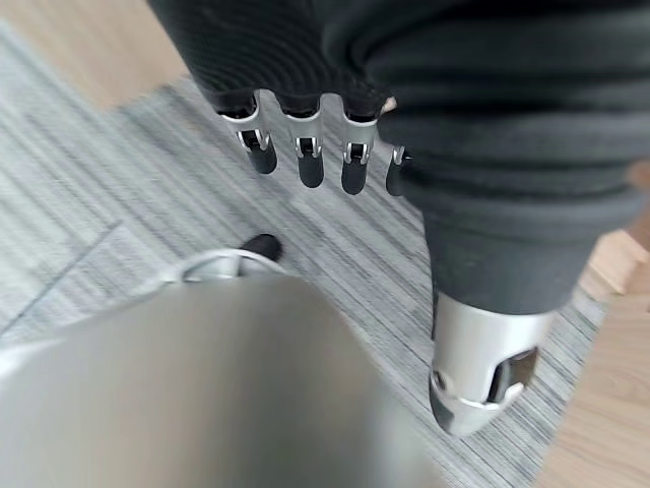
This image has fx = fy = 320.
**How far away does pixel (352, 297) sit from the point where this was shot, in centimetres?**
60.4

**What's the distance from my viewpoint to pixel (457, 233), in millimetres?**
60

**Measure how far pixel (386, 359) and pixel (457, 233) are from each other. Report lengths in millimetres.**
577

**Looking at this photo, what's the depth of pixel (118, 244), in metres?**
0.569

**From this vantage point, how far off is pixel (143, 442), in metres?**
0.107

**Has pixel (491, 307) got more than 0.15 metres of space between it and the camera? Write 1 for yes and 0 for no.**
0

